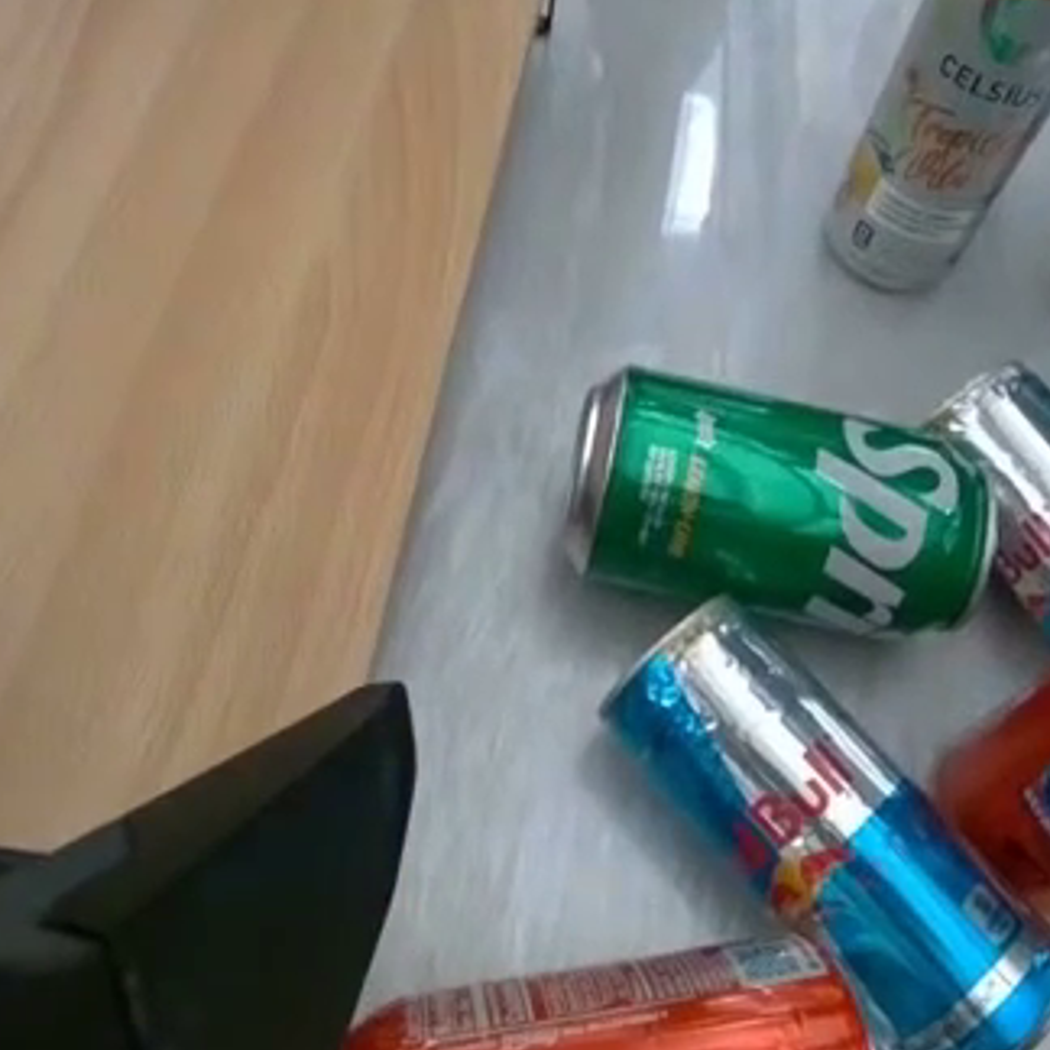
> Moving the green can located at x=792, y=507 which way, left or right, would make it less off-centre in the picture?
left
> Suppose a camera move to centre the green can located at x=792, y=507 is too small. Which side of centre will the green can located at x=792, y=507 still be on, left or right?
right
